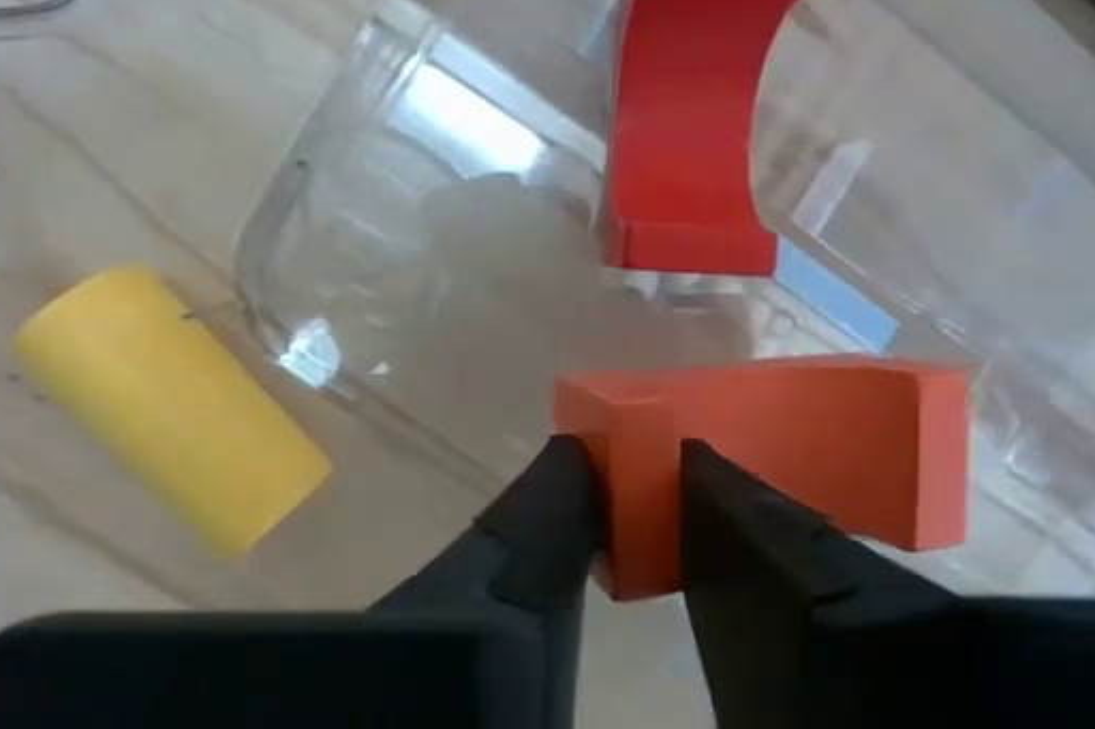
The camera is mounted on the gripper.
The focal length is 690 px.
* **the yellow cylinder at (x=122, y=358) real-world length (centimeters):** 6
